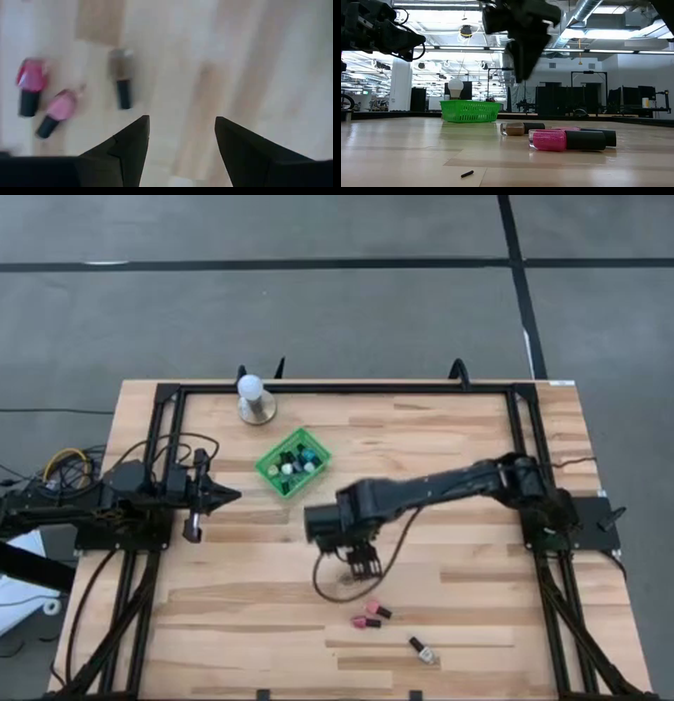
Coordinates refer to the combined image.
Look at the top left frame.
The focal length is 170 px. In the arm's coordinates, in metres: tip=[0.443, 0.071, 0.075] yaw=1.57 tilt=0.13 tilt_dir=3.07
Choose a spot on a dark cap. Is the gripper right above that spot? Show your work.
Dark cap: at (124, 95)
Spot straight below the gripper: (174, 93)
Error right in the picture ≈ -0.055 m
Error up in the picture ≈ 0.001 m
Picture right, in the arm's axes = (cos(yaw), sin(yaw)) = (cos(1.57), sin(1.57)) = (0.001, 1.000)
Picture up, in the arm's axes = (-sin(yaw), cos(yaw)) = (-1.000, 0.001)
Move = error right × picture right + error up × picture up = -0.055 × (0.001, 1.000) + 0.001 × (-1.000, 0.001) = (-0.001, -0.055) m
New position = tip + move = (0.443, 0.071) + (-0.001, -0.055) = (0.442, 0.016) m
Distance to move = √((-0.001)² + (-0.055)²) = 0.055 m
Lined up (within 0.02 m)? 0.055 ≥ 0.02, so no
